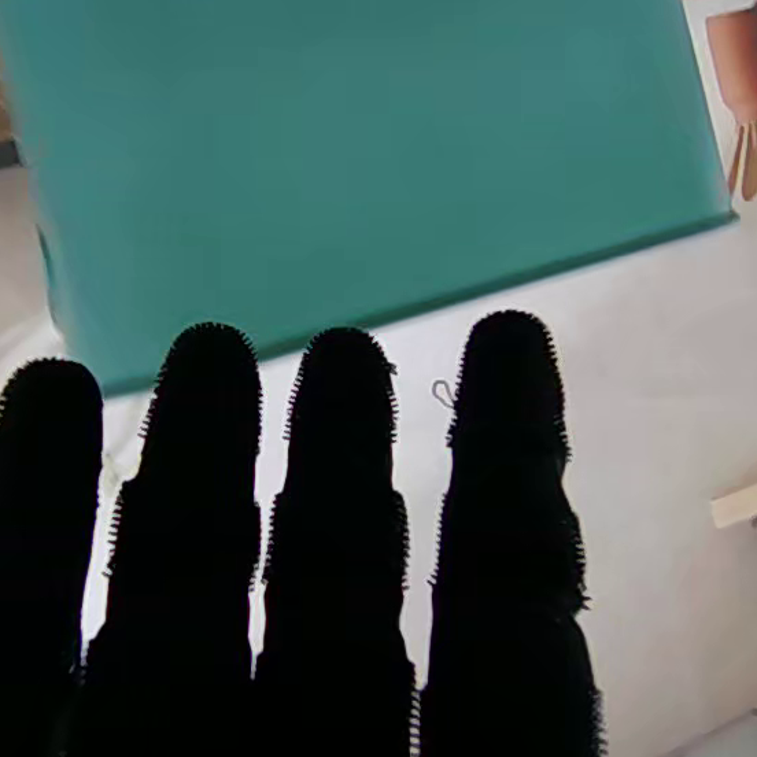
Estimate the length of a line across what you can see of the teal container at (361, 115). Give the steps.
Actual span ≈ 22.2 cm
Edges: (22, 152), (682, 12)
Span in the image = √((682 - 22)² + (152 - 12)²) = 675 px
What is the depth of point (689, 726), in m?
0.696
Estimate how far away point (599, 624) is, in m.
0.670
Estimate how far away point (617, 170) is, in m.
0.241
